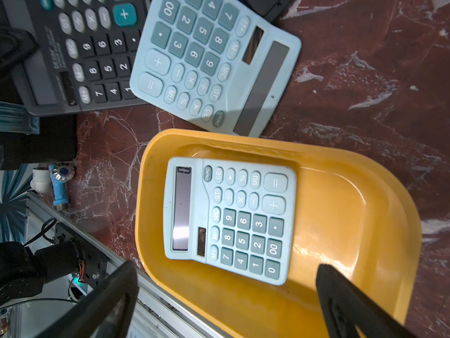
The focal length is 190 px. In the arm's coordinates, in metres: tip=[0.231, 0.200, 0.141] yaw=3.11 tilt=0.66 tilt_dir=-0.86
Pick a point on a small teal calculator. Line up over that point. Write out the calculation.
Small teal calculator: at (216, 60)
Going straight down, the gripper lands at: (277, 221)
Error right in the picture ≈ -0.060 m
Error up in the picture ≈ 0.157 m
Picture right, in the arm's axes = (cos(yaw), sin(yaw)) = (cos(3.11), sin(3.11)) = (-1.000, 0.032)
Picture up, in the arm's axes = (-sin(yaw), cos(yaw)) = (-0.032, -1.000)
Move = error right · picture right + error up · picture up = -0.060 · (-1.000, 0.032) + 0.157 · (-0.032, -1.000) = (0.055, -0.159) m
Target = tip + move = (0.231, 0.200) + (0.055, -0.159) = (0.286, 0.041) m
Length of the move = √(0.055² + (-0.159)²) = 0.168 m
Lined up before the move (within 0.02 m)? 0.168 ≥ 0.02, so no
